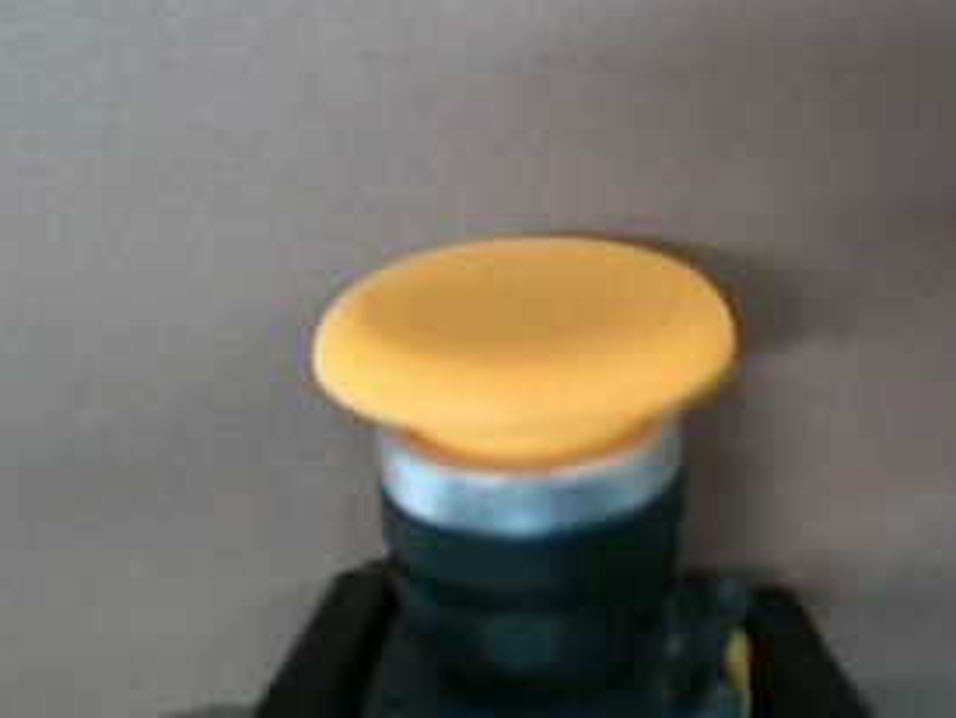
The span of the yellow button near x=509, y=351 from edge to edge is 3.8 centimetres.
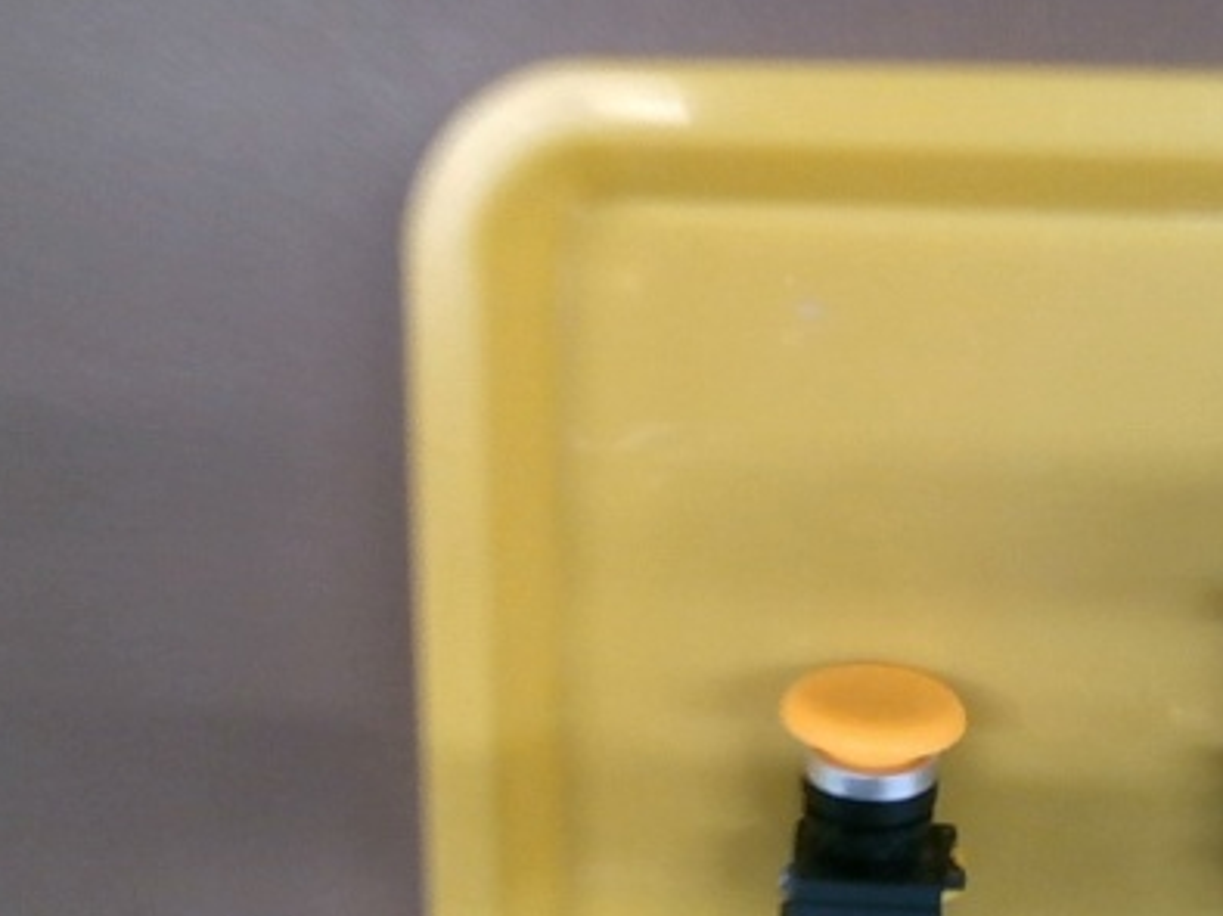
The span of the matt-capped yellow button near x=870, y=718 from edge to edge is 3.8 centimetres.
